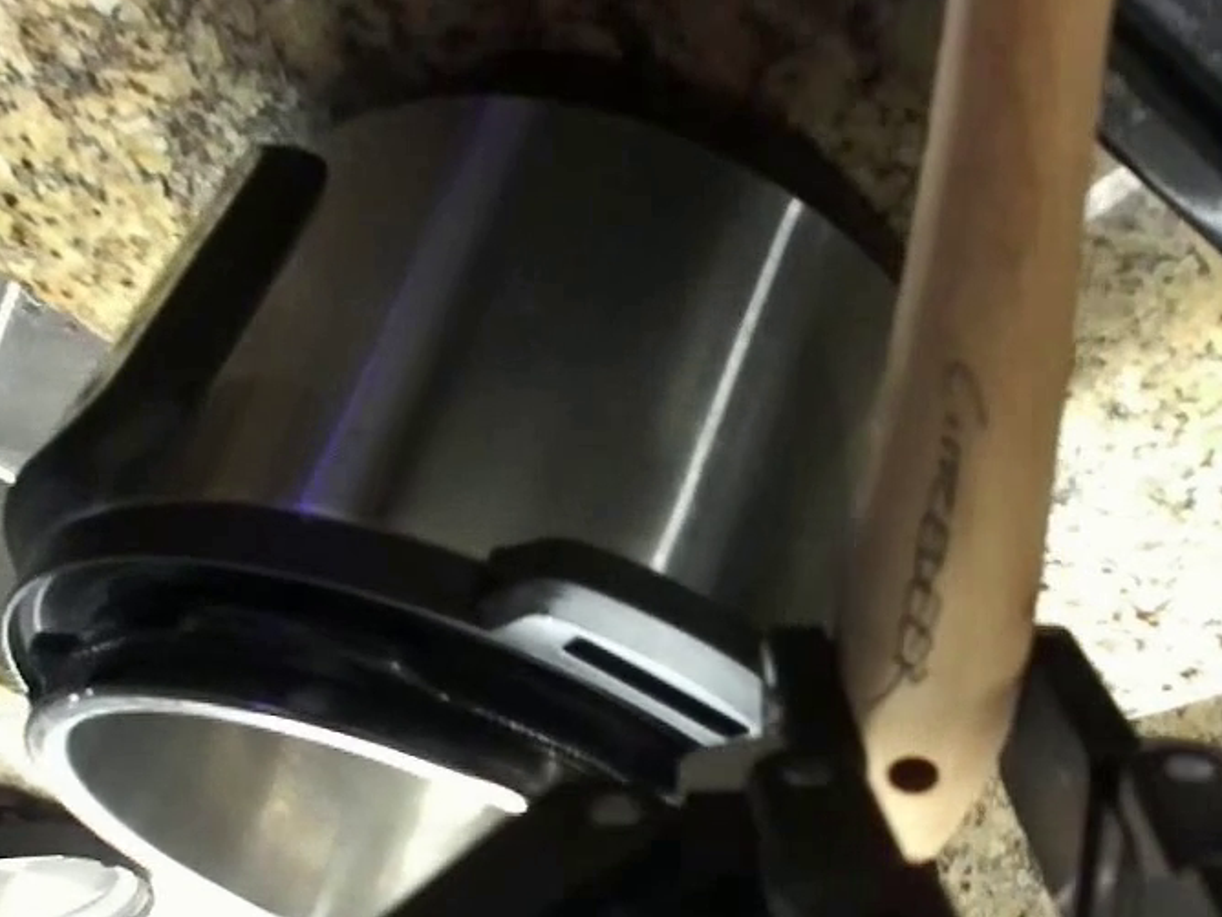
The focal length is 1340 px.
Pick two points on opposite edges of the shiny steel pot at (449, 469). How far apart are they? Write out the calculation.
Physical size ≈ 25.9 cm
Edge pixels: (192, 868), (716, 154)
Apparent size = √((716 − 192)² + (868 − 154)²) = 886 px
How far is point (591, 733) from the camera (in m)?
0.28
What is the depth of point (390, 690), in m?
0.27
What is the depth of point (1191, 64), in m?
0.27
